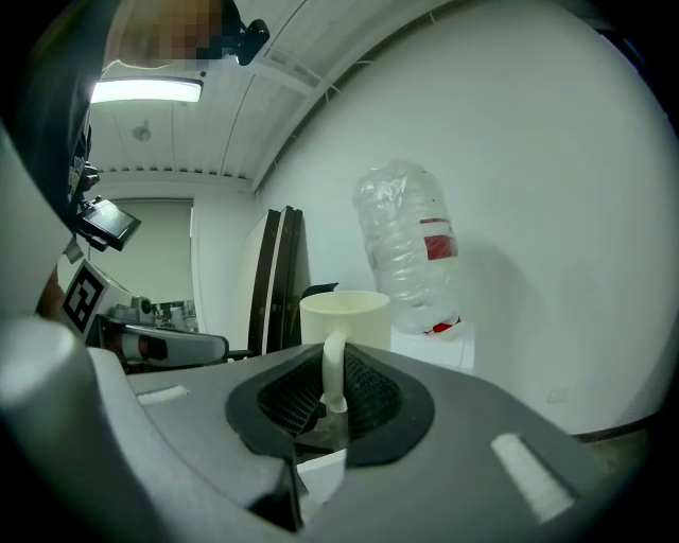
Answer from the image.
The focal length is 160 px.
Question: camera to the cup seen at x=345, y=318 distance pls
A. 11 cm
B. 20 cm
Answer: A. 11 cm

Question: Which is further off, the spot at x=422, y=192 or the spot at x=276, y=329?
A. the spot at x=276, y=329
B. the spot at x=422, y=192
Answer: A. the spot at x=276, y=329

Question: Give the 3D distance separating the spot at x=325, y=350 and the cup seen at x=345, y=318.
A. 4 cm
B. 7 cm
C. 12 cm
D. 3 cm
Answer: D. 3 cm

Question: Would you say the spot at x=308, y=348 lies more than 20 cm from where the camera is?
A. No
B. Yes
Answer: A. No

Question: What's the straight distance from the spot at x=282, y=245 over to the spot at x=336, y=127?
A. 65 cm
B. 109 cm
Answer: B. 109 cm

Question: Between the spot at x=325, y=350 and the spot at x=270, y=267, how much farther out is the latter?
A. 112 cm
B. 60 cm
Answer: A. 112 cm

